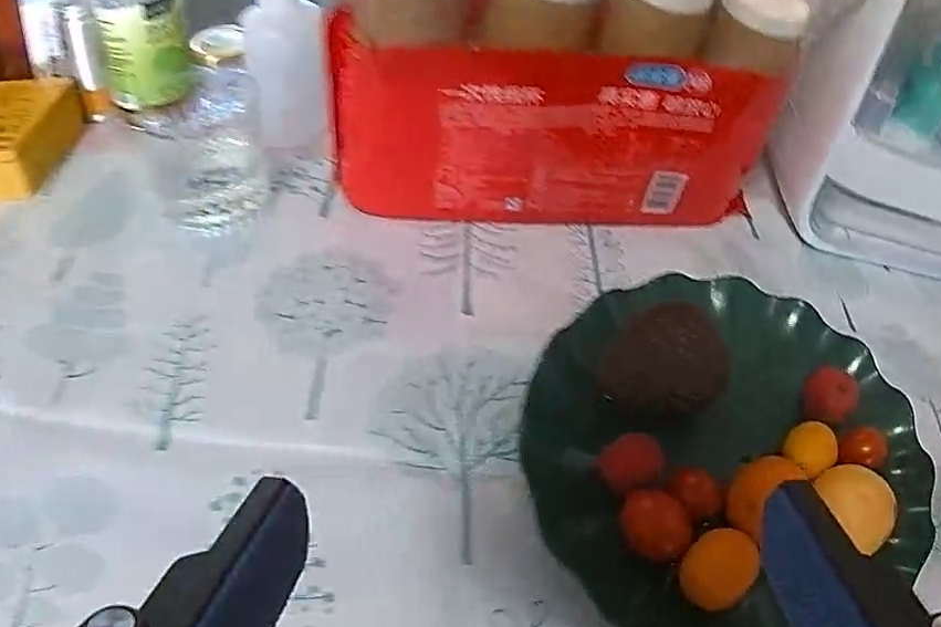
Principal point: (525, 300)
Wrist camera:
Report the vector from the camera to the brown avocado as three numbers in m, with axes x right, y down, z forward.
(0.070, 0.026, 0.340)

